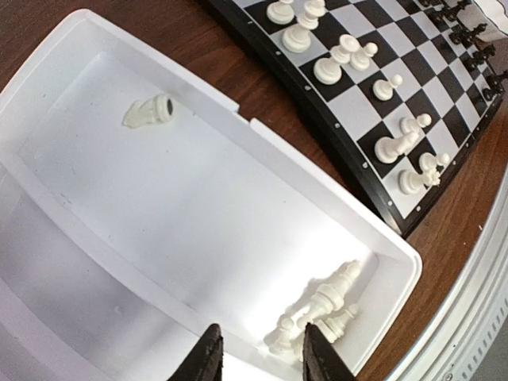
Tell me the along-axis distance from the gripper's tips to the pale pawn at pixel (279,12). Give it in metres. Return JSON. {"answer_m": 0.135}
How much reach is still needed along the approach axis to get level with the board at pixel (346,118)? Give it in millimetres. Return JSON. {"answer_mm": 112}
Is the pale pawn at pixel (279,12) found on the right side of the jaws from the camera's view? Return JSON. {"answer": true}
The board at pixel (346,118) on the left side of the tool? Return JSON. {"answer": false}
